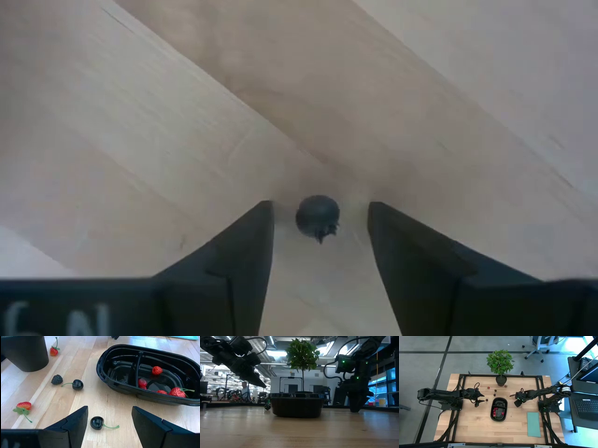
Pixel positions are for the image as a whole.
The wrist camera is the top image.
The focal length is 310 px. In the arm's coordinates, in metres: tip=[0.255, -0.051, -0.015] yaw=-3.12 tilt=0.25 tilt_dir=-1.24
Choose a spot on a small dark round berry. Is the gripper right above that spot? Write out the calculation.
Small dark round berry: pixel (318, 216)
Spot straight below the gripper: (328, 220)
Error right in the image ≈ -0.004 m
Error up in the image ≈ 0.004 m
Image right, in the arm's axes = (cos(yaw), sin(yaw)) = (cos(-3.12), sin(-3.12)) = (-1.000, -0.022)
Image up, in the arm's axes = (-sin(yaw), cos(yaw)) = (0.022, -1.000)
Move = error right × image right + error up × image up = -0.004 × (-1.000, -0.022) + 0.004 × (0.022, -1.000) = (0.004, -0.004) m
New position = tip + move = (0.255, -0.051) + (0.004, -0.004) = (0.259, -0.055) m
Distance to move = √(0.004² + (-0.004)²) = 0.006 m
Lined up (within 0.02 m)? 0.006 < 0.02, so yes
